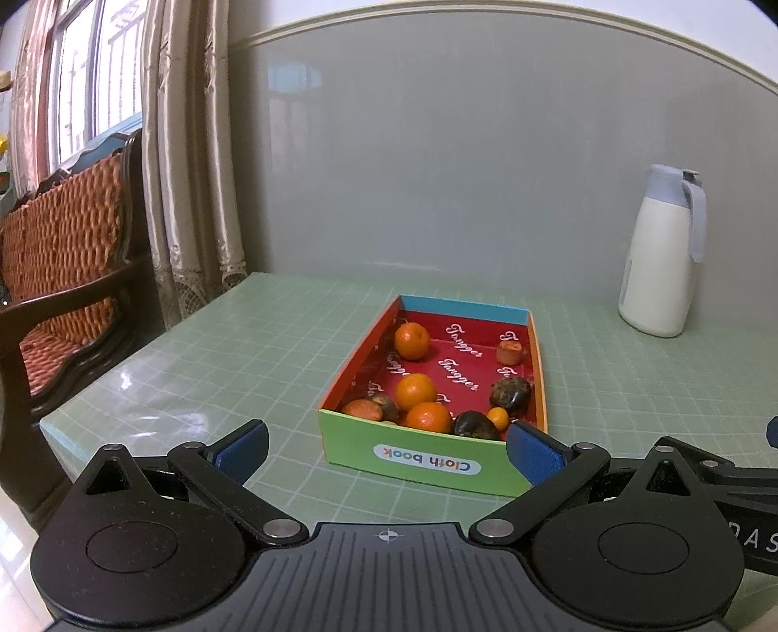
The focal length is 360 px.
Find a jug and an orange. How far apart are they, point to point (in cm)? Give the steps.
Jug: pixel (668, 237), depth ≈ 38.4 cm
Orange: pixel (412, 339), depth ≈ 39.2 cm
Difference in the image plane ≈ 39.5 cm
Depth difference = 39.2 - 38.4 = 0.8 cm
Total distance = √(difference in the image plane² + depth difference²) = √(39.5² + 0.8²) = 39.5 cm
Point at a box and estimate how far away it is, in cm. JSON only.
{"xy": [466, 332], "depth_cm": 43.3}
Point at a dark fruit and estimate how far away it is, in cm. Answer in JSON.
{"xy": [511, 394], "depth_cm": 30.7}
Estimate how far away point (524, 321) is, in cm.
40.3
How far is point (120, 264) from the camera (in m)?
0.630
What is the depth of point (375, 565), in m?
0.051
